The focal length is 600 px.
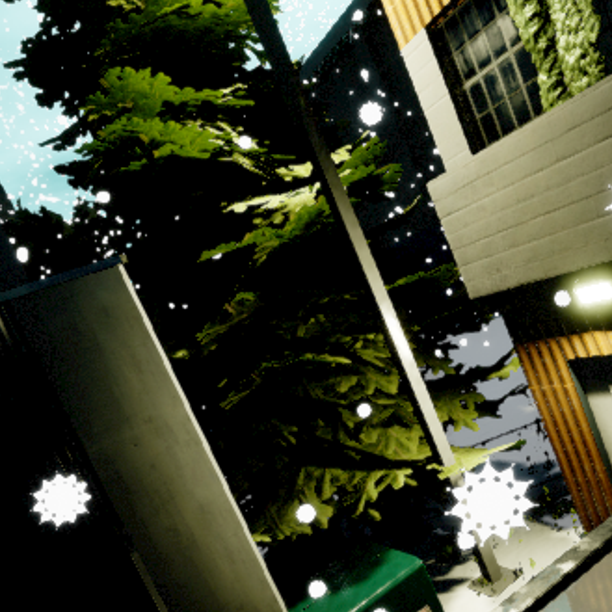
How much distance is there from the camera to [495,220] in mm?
6526

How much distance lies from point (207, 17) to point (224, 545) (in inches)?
271

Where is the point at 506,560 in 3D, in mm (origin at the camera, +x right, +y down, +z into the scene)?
(2660, 3379, 7313)

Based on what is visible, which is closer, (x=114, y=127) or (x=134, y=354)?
(x=134, y=354)

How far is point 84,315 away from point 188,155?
9.03 ft

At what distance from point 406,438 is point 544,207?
368 cm

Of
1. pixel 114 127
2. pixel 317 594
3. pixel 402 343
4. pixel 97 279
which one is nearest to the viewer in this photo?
pixel 317 594

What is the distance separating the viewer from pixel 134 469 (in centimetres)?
531

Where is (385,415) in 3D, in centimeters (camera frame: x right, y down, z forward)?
(110, 151, 790)

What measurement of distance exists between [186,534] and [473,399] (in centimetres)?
436

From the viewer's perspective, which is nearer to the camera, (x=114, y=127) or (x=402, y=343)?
(x=402, y=343)

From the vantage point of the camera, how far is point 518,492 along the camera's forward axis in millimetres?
1130

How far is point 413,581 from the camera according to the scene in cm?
602

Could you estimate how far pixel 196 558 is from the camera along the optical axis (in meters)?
5.37

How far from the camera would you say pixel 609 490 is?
6612 mm

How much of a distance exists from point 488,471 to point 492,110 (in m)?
6.13

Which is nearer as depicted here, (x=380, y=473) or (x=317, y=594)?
(x=317, y=594)

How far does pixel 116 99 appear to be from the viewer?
7.91 m

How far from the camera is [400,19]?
23.1 feet

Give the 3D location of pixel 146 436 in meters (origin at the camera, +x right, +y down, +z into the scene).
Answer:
(-1.40, 1.18, 5.40)

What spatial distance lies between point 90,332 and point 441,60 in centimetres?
467

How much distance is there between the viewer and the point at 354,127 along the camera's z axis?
1337 inches

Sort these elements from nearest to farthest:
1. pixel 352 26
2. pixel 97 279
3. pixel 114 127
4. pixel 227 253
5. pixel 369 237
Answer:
pixel 97 279, pixel 114 127, pixel 369 237, pixel 227 253, pixel 352 26
